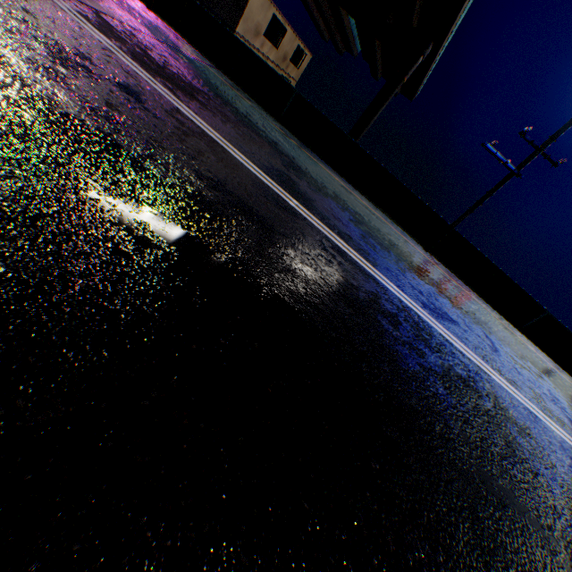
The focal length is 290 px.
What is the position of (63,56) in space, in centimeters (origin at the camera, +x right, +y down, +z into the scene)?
(-317, -326, 406)

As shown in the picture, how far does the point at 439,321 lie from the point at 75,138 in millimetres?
6911

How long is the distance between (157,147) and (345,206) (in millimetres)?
6005

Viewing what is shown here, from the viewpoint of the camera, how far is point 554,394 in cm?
830

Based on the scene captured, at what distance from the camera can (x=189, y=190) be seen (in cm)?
363

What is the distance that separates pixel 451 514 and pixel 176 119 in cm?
655

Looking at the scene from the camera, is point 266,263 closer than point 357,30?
Yes

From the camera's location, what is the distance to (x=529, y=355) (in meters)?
10.2

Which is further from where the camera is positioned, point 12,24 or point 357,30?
point 357,30

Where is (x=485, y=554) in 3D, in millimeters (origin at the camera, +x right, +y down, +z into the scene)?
(1697, 2282, 2430)

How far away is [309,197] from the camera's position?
22.5ft

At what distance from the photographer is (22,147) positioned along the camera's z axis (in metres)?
2.42

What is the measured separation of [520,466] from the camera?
3.93 meters

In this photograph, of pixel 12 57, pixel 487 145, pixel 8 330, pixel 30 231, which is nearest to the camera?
pixel 8 330

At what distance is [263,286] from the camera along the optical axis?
10.4 ft

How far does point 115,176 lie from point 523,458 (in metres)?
6.43

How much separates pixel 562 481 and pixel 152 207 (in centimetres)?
699

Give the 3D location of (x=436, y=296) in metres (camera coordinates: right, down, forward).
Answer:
(4.12, 0.28, 7.82)

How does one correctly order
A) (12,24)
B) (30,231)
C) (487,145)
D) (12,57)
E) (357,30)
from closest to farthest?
1. (30,231)
2. (12,57)
3. (12,24)
4. (487,145)
5. (357,30)

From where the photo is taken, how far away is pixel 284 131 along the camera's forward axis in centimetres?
1144

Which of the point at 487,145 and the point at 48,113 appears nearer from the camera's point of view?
the point at 48,113

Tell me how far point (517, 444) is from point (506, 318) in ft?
34.2

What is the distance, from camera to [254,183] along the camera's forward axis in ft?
17.2
